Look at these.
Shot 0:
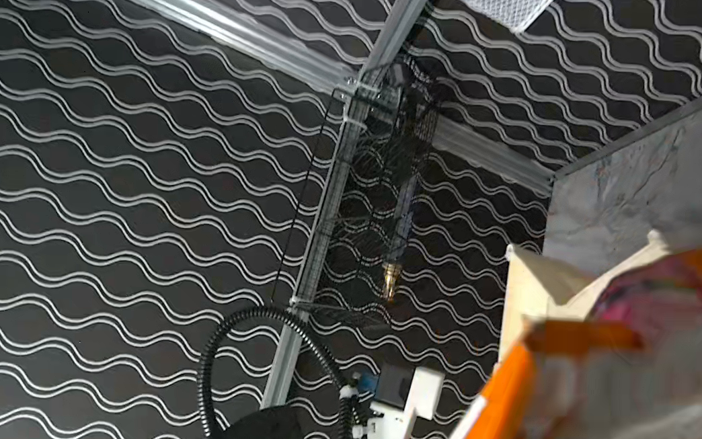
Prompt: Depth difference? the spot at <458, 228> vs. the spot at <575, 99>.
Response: The difference in camera distance, the spot at <458, 228> minus the spot at <575, 99>, is 14.5 cm.

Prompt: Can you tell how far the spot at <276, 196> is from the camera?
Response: The spot at <276, 196> is at a depth of 74.8 cm.

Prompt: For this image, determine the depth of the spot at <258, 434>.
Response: In camera coordinates, the spot at <258, 434> has a depth of 30.7 cm.

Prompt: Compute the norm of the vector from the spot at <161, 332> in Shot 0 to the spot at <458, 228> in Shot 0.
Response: The real-world distance between the spot at <161, 332> in Shot 0 and the spot at <458, 228> in Shot 0 is approximately 51.0 cm.

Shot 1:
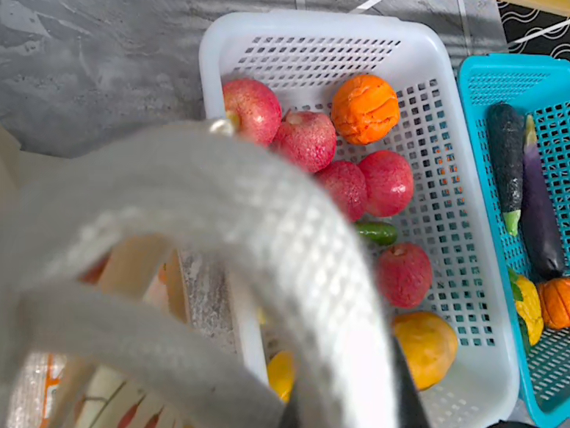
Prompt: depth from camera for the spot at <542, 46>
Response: The spot at <542, 46> lies at roughly 69.6 cm from the camera.

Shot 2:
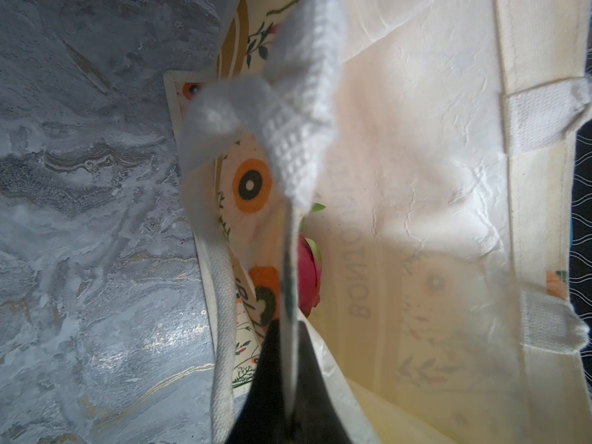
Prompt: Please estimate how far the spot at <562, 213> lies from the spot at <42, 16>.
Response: The actual distance between the spot at <562, 213> and the spot at <42, 16> is close to 48.7 cm.

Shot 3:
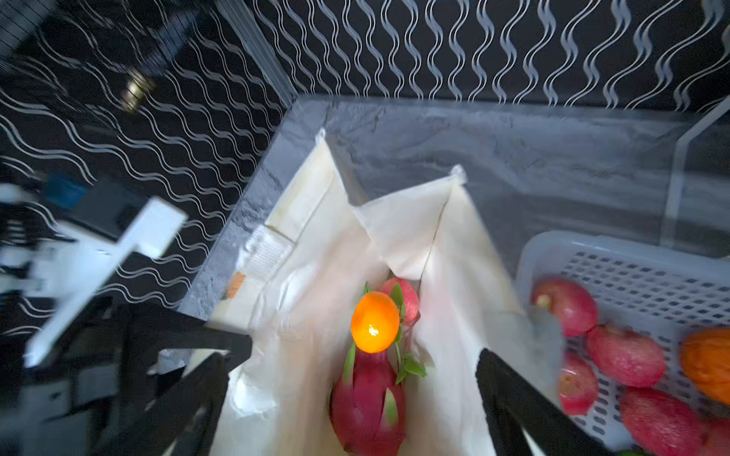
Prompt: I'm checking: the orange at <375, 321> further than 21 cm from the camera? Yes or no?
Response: Yes

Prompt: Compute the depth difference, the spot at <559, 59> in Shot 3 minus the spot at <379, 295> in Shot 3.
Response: From the camera, the spot at <559, 59> in Shot 3 is more distant than the spot at <379, 295> in Shot 3 by 11.0 cm.

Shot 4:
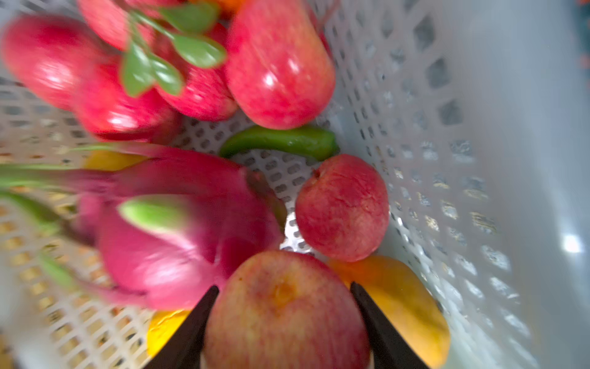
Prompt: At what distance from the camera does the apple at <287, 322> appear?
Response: The apple at <287, 322> sits 6.5 cm from the camera.

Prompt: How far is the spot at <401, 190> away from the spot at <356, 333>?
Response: In the real scene, the spot at <401, 190> and the spot at <356, 333> are separated by 6.5 cm, point to point.

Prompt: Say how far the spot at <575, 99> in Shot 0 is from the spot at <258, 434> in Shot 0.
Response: The Euclidean distance from the spot at <575, 99> in Shot 0 to the spot at <258, 434> in Shot 0 measures 64.3 cm.

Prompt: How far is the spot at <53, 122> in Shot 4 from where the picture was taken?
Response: Looking through the camera, the spot at <53, 122> in Shot 4 is about 16.4 cm away.

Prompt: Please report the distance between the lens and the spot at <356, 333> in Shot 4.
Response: Looking through the camera, the spot at <356, 333> in Shot 4 is about 6.8 cm away.

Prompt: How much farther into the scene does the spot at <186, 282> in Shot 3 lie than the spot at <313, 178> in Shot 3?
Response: Along the optical axis, the spot at <186, 282> in Shot 3 is offset behind the spot at <313, 178> in Shot 3 by 41.4 cm.

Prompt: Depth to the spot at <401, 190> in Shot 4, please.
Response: The estimated depth of the spot at <401, 190> in Shot 4 from the camera is 10.3 cm.

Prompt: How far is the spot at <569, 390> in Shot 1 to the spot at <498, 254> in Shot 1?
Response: The 3D distance between the spot at <569, 390> in Shot 1 and the spot at <498, 254> in Shot 1 comes to 16.9 cm.

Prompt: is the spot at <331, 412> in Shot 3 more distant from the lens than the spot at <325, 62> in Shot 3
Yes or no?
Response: No

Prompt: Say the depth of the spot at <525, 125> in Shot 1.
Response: The spot at <525, 125> in Shot 1 lies at roughly 63.0 cm from the camera.

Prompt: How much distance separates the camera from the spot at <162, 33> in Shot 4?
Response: The range from the camera to the spot at <162, 33> in Shot 4 is 9.5 cm.

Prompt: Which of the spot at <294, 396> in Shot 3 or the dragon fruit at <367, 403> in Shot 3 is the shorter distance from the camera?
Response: Between the spot at <294, 396> in Shot 3 and the dragon fruit at <367, 403> in Shot 3, the one that comes first in depth is the spot at <294, 396> in Shot 3.

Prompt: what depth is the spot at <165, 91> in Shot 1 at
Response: The camera is separated from the spot at <165, 91> in Shot 1 by 42.9 cm.

